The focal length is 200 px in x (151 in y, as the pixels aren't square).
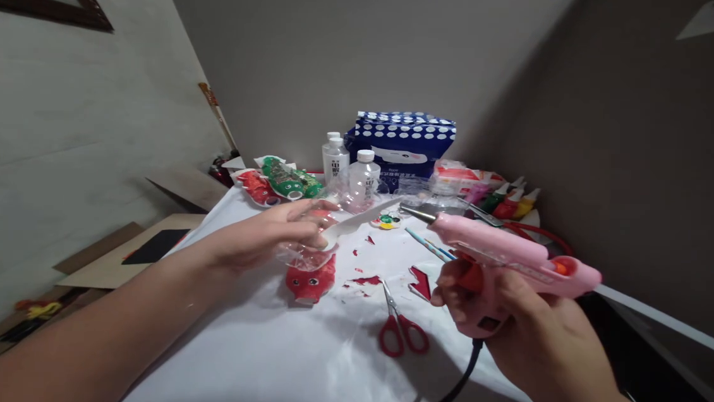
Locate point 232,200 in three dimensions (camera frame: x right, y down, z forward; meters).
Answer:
(-0.338, -0.003, 0.525)

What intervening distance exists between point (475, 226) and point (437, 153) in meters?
0.357

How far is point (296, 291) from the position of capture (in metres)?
0.250

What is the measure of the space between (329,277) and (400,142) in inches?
14.46

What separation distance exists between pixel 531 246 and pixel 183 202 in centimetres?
219.6

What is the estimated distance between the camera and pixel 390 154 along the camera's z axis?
0.487 m

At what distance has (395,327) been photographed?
255 millimetres

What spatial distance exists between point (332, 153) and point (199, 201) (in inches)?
71.54

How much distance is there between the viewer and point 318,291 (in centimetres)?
25.5

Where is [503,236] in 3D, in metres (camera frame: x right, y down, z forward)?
(0.095, 0.031, 0.133)

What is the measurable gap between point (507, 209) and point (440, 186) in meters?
0.152

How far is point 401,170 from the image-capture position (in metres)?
0.512

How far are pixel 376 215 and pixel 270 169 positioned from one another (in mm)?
381

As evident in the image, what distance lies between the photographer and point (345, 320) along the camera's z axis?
26.0 cm

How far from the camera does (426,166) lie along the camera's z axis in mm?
497

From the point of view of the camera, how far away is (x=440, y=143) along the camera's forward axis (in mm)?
417

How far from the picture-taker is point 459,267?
6.52 inches

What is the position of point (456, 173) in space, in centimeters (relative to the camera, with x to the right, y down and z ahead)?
(25.2, -9.5, 50.9)
